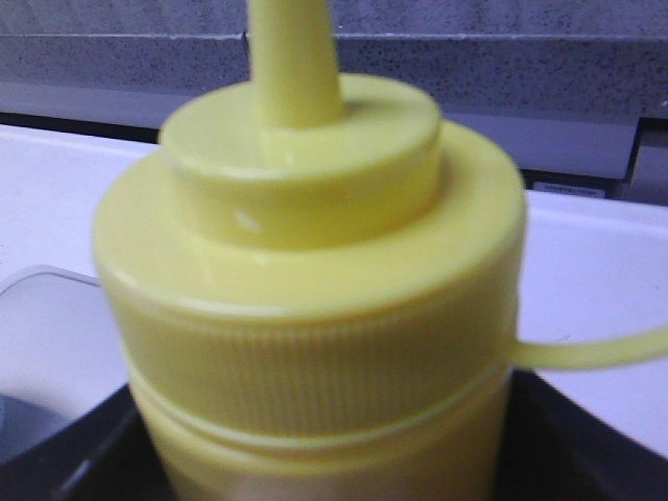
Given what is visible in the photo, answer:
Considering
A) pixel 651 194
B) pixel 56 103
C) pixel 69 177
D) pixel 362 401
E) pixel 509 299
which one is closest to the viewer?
pixel 362 401

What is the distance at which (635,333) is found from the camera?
9.13 inches

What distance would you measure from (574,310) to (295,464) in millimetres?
217

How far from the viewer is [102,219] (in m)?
0.072

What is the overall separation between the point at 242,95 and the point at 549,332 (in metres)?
0.209

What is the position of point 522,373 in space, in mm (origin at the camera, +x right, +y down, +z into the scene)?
(31, 22, 83)

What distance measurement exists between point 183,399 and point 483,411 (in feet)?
0.136

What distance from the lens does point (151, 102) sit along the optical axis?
1.369ft

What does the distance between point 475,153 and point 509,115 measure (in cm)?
22.1

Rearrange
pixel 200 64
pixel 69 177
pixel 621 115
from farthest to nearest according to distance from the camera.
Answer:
pixel 69 177
pixel 200 64
pixel 621 115

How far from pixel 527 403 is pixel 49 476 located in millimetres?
67

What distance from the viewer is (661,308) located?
0.239m

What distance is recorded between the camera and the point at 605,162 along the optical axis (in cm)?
29.3

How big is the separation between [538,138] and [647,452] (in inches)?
10.23

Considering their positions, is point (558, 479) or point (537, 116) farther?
point (537, 116)

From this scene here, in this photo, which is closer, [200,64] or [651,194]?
[651,194]

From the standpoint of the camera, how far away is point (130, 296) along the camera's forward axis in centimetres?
6.2

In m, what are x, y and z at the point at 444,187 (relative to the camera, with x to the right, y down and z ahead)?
(0.016, -0.007, 0.074)

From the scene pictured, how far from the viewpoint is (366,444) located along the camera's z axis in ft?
0.212

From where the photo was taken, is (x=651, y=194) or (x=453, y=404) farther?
(x=651, y=194)

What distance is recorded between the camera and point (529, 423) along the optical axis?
7.8 centimetres

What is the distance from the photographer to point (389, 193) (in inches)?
2.48

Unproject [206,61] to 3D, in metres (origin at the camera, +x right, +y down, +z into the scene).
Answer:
(-0.083, -0.119, 0.345)
